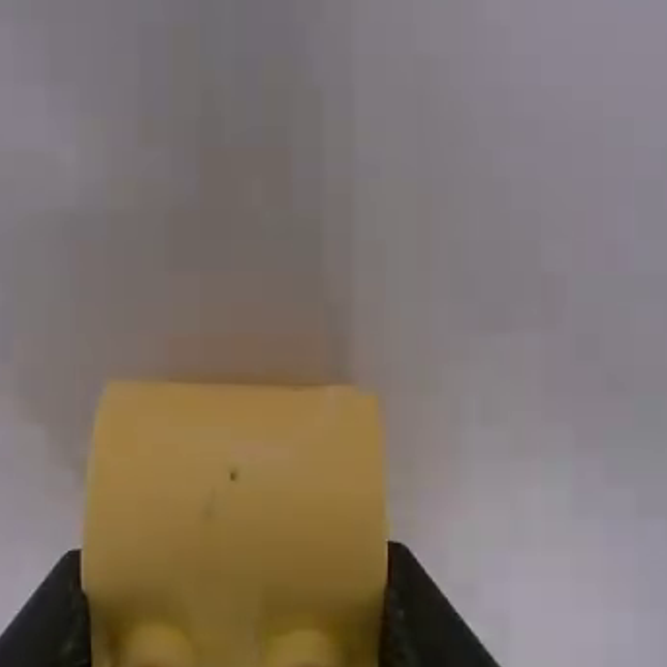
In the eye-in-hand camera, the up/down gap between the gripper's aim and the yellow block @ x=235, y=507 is 2 centimetres up.
